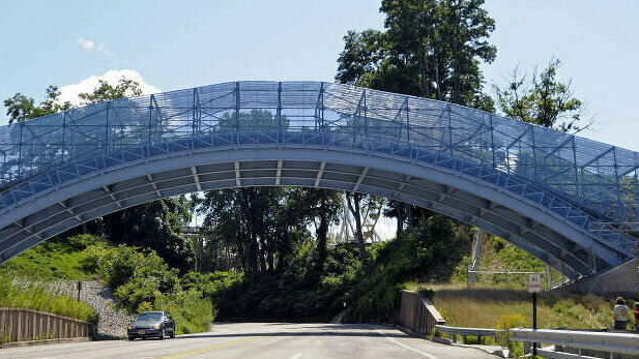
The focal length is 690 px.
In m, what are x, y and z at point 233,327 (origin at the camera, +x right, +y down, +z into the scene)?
(-6.61, 11.35, 52.76)

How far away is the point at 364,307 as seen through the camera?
57049mm

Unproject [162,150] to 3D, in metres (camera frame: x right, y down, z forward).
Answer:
(-9.14, -1.69, 39.53)

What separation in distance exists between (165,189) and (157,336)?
14.6m

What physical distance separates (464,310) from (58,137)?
2471 centimetres

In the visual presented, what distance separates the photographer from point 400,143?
41.0 m

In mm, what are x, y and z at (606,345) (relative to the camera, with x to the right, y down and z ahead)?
(5192, 3005, 12945)

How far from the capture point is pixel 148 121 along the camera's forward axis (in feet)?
131

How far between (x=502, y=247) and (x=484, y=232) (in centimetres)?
262

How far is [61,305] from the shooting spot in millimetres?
29946

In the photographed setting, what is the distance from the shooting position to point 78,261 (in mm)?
57080

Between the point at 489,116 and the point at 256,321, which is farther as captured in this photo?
the point at 256,321

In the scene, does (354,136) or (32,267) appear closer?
(354,136)

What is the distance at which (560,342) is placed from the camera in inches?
604

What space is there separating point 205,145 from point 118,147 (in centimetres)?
505

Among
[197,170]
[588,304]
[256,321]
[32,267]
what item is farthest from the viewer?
[256,321]

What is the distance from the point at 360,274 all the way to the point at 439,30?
24639 mm

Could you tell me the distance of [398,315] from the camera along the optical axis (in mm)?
49837

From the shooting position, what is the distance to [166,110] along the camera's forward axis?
3994 cm

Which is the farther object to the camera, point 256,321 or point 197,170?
point 256,321

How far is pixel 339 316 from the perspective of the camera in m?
66.4

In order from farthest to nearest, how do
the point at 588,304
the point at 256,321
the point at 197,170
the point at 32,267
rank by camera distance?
the point at 256,321
the point at 32,267
the point at 197,170
the point at 588,304

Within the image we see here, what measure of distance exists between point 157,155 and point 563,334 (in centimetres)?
2862
